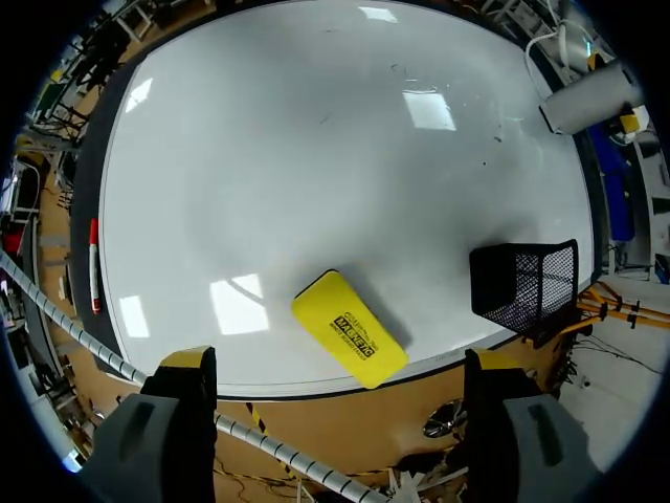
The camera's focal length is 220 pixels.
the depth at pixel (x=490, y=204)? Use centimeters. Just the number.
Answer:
20.3
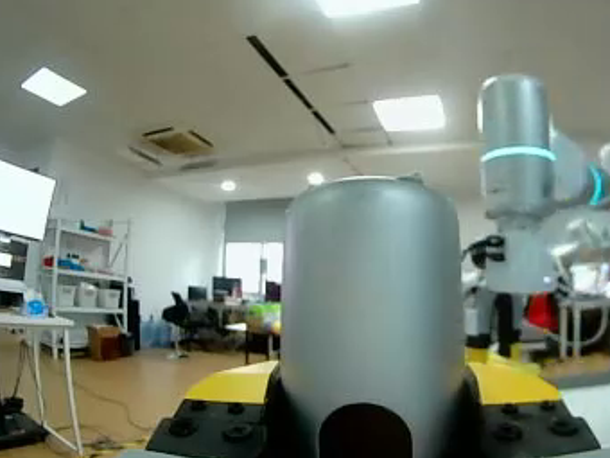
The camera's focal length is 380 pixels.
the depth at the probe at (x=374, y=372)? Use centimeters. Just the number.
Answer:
8.0
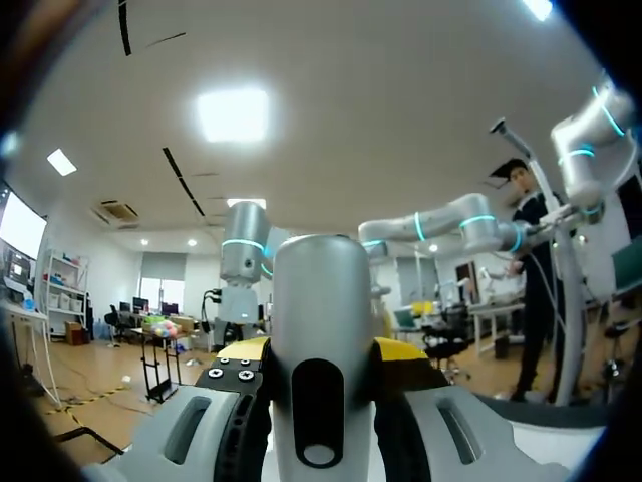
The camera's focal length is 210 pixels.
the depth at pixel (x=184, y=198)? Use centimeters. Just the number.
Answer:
267.1
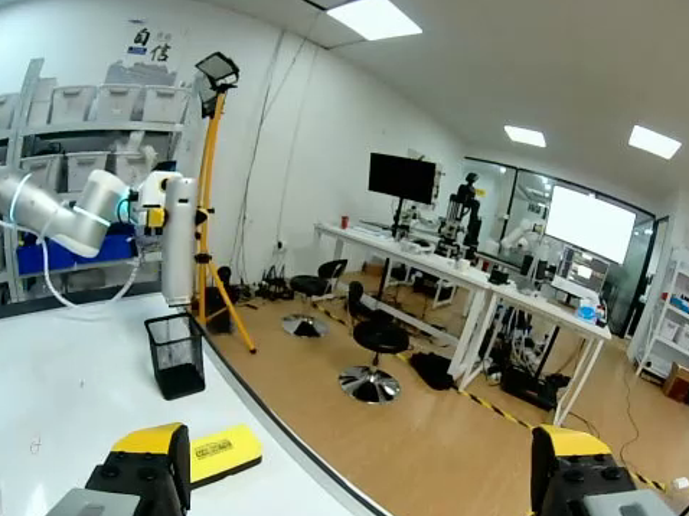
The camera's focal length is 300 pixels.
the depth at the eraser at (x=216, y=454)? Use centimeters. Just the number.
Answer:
26.0
